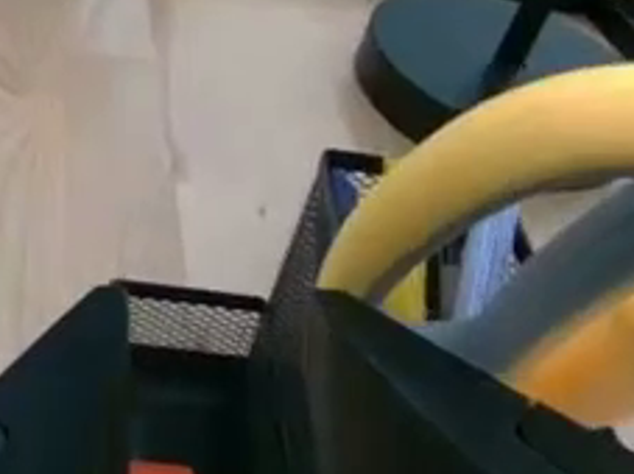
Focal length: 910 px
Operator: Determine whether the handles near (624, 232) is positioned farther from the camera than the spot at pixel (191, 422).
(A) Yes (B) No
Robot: B
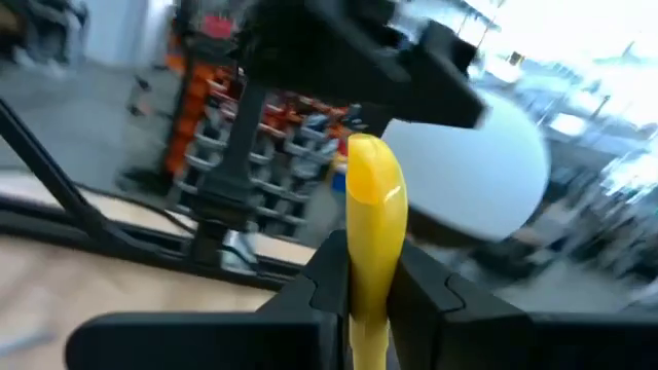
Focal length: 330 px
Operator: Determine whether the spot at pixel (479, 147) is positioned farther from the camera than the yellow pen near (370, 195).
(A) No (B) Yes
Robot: B
